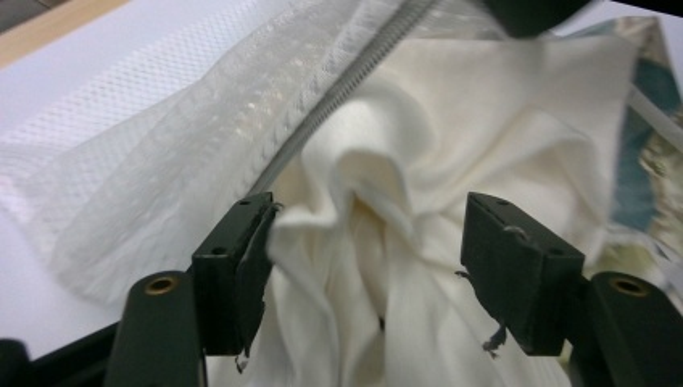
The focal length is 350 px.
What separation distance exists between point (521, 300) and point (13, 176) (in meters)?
0.291

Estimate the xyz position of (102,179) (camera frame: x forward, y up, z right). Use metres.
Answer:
(0.220, 0.009, -0.152)

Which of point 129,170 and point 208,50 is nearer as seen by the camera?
point 129,170

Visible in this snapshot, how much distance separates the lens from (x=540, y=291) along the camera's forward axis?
0.065 m

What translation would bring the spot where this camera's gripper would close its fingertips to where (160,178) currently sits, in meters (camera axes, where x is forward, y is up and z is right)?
(0.104, 0.017, -0.123)

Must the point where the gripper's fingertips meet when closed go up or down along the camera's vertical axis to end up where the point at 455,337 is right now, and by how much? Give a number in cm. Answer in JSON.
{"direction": "down", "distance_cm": 5.5}

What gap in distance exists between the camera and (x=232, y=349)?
0.070 m

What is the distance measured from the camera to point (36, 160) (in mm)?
229

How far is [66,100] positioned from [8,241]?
0.114 m

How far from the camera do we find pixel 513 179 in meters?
0.191

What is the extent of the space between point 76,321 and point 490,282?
0.198 m

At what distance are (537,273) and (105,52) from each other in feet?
1.146

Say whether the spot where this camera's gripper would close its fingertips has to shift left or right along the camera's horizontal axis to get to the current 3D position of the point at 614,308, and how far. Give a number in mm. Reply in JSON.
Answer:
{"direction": "right", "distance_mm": 33}

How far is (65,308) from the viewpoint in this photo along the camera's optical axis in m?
0.178

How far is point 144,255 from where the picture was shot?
195 mm

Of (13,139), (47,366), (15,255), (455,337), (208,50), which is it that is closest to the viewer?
(47,366)

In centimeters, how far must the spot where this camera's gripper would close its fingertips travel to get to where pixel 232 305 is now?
5.6

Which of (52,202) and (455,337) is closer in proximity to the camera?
(455,337)

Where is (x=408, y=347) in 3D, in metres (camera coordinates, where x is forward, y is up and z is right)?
(0.147, -0.065, 0.028)

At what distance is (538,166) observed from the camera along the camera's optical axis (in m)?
0.191

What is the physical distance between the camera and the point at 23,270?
189mm

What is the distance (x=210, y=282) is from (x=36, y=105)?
285mm

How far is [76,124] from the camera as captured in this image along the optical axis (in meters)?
0.245

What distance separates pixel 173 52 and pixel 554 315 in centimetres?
32.1

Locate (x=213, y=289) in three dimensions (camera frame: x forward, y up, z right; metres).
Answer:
(0.069, -0.019, -0.025)

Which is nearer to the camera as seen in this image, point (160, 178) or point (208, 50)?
point (160, 178)

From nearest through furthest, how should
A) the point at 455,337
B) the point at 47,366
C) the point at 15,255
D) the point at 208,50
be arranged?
the point at 47,366 → the point at 455,337 → the point at 15,255 → the point at 208,50
